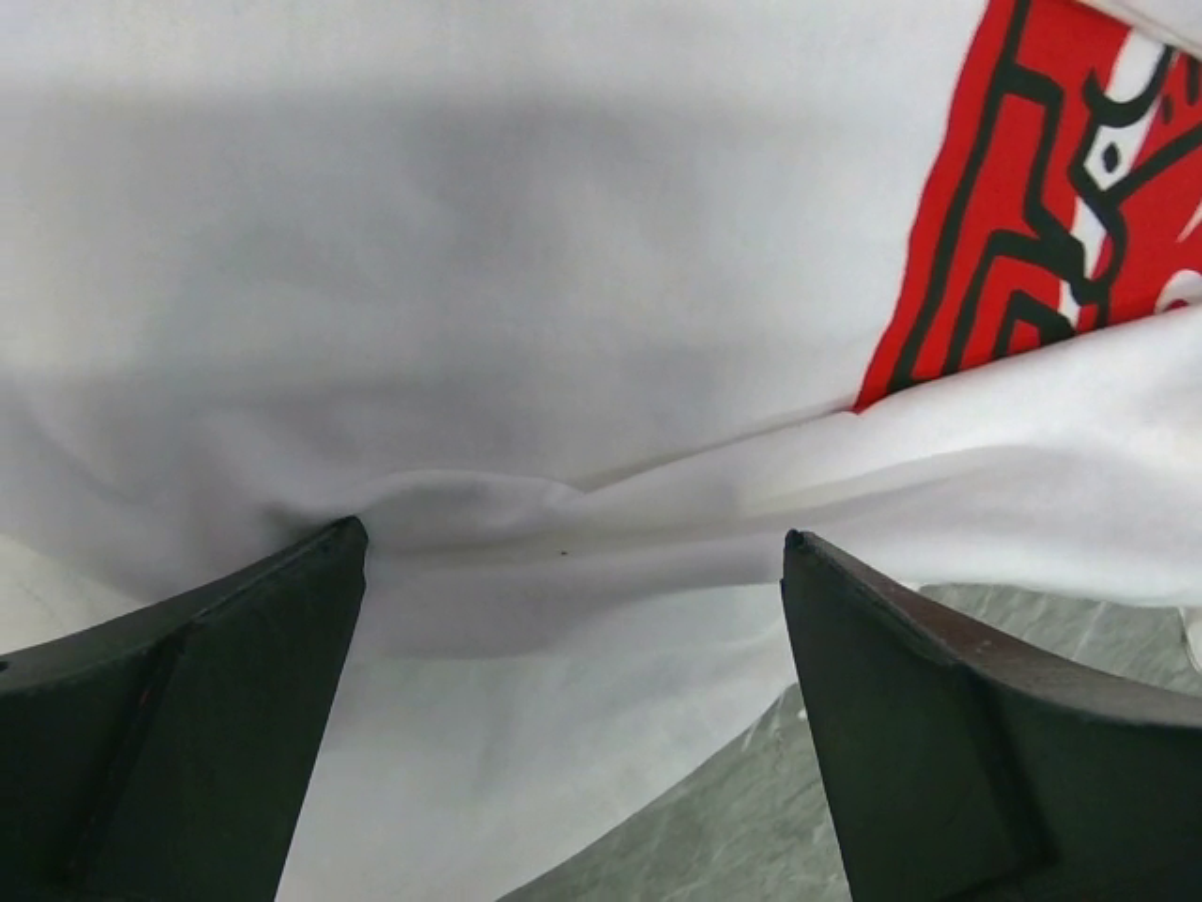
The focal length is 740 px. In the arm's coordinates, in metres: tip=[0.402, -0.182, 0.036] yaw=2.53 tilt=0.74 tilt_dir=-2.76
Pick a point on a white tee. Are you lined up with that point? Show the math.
White tee: pixel (539, 286)
Spot straight below the gripper: (532, 510)
Gap right in the image ≈ 0.003 m
Gap up in the image ≈ 0.050 m
Image right, in the arm's axes = (cos(yaw), sin(yaw)) = (cos(2.53), sin(2.53)) = (-0.819, 0.574)
Image up, in the arm's axes = (-sin(yaw), cos(yaw)) = (-0.574, -0.819)
Move = gap right · image right + gap up · image up = 0.003 · (-0.819, 0.574) + 0.050 · (-0.574, -0.819) = (-0.031, -0.039) m
Target = tip + move = (0.402, -0.182) + (-0.031, -0.039) = (0.371, -0.221) m
Length of the move = √((-0.031)² + (-0.039)²) = 0.050 m
Lined up (within 0.02 m)? 0.050 ≥ 0.02, so no
